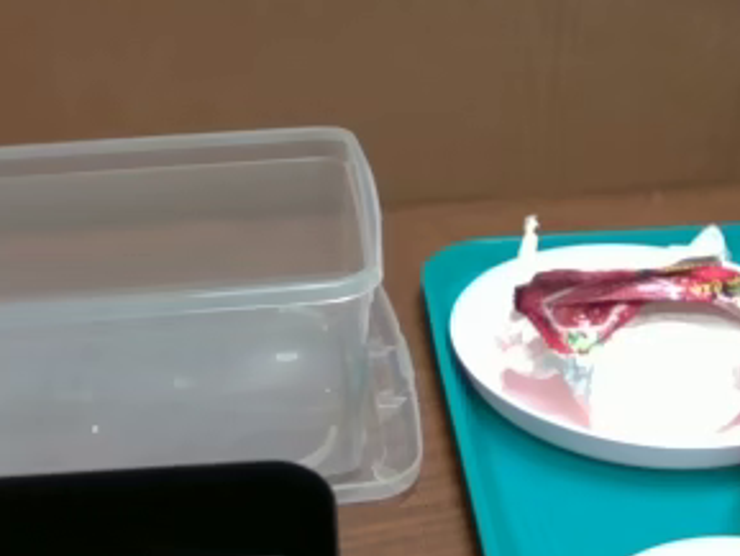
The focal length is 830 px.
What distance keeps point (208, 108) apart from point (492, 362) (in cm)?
29.5

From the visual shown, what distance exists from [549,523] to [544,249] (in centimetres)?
20.4

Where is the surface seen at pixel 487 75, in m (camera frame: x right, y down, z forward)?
(0.082, -0.141, 0.594)

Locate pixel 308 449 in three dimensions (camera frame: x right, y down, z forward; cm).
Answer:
(-2.5, 7.0, 33.7)

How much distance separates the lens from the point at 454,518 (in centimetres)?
33.7

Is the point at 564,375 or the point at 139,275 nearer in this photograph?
the point at 564,375

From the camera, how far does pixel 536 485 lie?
35.0cm

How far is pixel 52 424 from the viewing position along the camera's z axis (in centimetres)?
31.8

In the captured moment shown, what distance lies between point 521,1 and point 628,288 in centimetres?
26.7

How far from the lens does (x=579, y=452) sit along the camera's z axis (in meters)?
0.36

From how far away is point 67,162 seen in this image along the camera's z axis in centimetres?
44.3

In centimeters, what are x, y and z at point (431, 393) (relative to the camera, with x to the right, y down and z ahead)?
(3.0, 5.7, 41.2)

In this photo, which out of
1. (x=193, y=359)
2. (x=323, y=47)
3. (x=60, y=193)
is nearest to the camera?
(x=193, y=359)

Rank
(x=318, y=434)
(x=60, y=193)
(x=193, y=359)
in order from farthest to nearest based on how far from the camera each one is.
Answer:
(x=60, y=193)
(x=318, y=434)
(x=193, y=359)

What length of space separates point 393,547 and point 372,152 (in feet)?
1.15

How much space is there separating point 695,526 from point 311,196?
25.5 centimetres

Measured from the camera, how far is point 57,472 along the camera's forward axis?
0.30 meters

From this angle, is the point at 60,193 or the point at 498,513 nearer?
the point at 498,513

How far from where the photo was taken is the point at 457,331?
42.2 cm

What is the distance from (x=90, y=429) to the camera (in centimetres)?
32.1

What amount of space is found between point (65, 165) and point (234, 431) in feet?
0.66

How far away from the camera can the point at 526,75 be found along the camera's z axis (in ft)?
1.96

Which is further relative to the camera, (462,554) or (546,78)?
(546,78)
